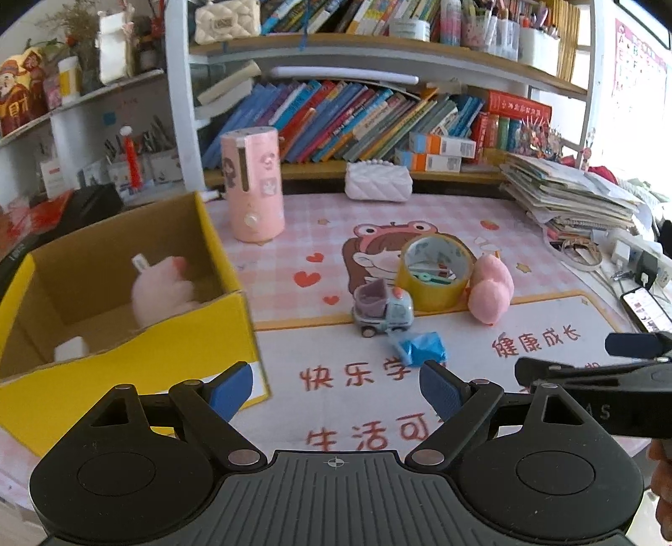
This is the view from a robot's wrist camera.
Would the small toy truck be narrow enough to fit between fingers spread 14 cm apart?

yes

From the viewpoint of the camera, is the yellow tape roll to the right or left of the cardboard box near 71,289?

right

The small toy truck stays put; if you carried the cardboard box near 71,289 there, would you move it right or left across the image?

right

